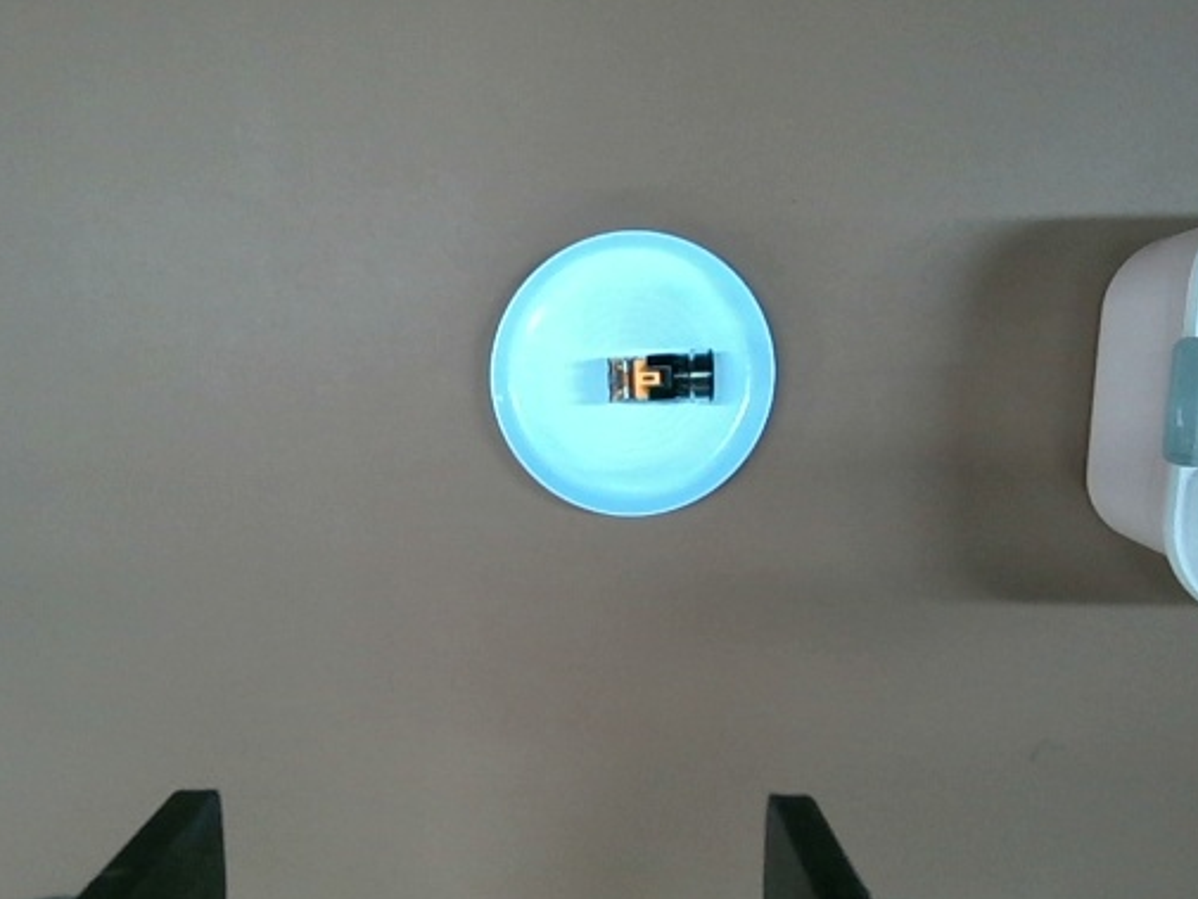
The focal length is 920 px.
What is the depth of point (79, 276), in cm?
62.5
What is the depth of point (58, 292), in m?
0.627
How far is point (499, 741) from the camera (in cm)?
66.7
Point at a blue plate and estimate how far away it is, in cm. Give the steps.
Position in the image: (622, 295)
Opposite edges: (633, 231), (633, 515)
Size in the image = 515 - 231 = 284 px
Real size ~ 18.7 cm
Distance = focal length * real size / size in the image = 920 * 18.7 / 284 = 60.6 cm
